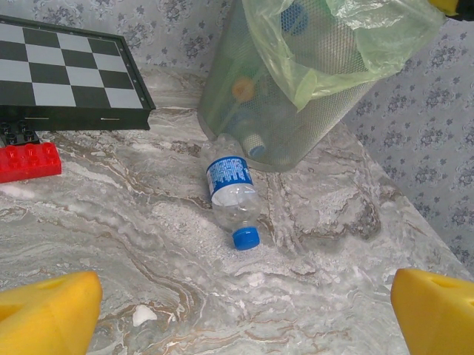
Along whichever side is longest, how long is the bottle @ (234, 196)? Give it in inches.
Around 5.8 inches long.

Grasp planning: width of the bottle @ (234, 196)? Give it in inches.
2.2 inches wide.

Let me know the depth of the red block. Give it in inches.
Its depth is about 11.7 inches.

